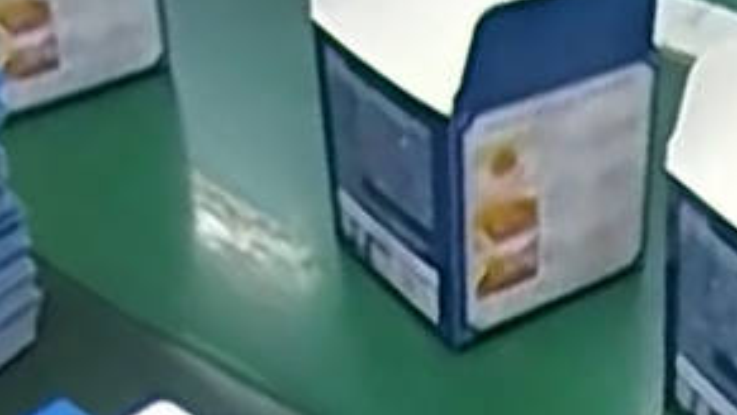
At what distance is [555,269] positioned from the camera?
597 millimetres

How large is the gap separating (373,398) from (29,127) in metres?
0.189

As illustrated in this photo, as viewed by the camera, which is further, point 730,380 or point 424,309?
point 424,309

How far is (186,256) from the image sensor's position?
0.798 m

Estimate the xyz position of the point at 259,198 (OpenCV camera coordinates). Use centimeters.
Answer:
(-6.0, -0.5, 100.0)

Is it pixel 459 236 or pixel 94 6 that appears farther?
pixel 94 6

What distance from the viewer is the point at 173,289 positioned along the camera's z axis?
2.627ft

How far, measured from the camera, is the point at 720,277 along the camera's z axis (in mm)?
508

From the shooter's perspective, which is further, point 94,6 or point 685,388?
point 94,6

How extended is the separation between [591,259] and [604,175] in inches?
1.31

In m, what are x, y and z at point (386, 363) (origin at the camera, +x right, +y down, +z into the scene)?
(0.006, 0.053, 0.616)

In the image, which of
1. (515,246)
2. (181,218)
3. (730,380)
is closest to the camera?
(730,380)

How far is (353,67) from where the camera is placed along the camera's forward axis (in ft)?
1.938

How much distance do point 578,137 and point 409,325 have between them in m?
0.088

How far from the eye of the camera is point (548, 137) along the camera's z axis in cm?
56.6

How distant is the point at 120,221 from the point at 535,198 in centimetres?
24.7

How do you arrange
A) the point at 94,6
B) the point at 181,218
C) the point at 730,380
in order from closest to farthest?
the point at 730,380 → the point at 94,6 → the point at 181,218

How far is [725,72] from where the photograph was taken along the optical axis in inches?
19.95

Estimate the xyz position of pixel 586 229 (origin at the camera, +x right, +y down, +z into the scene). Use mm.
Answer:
(72, 7, 595)

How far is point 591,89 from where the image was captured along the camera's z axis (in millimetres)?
562

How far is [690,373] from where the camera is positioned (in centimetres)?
53.9

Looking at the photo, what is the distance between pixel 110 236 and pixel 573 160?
259 mm

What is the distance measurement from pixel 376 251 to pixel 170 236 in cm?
19.5
